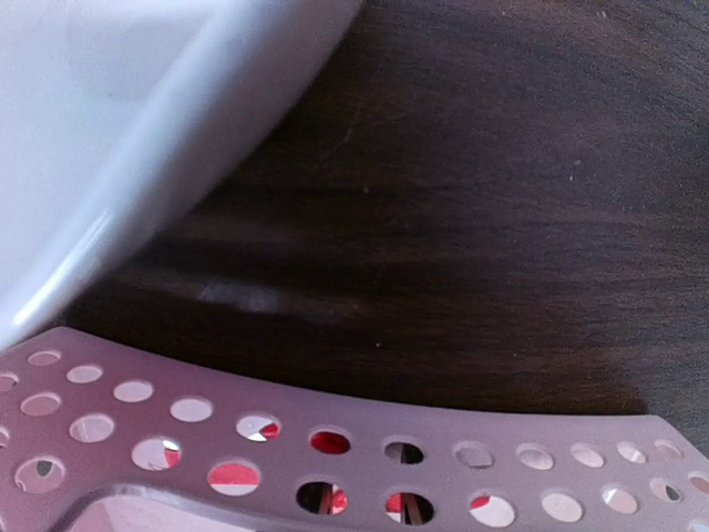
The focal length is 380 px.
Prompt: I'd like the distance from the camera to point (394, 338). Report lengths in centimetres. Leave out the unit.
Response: 8.7

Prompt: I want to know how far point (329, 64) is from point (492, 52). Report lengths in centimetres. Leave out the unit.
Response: 3.6

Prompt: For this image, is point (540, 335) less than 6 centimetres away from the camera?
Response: no

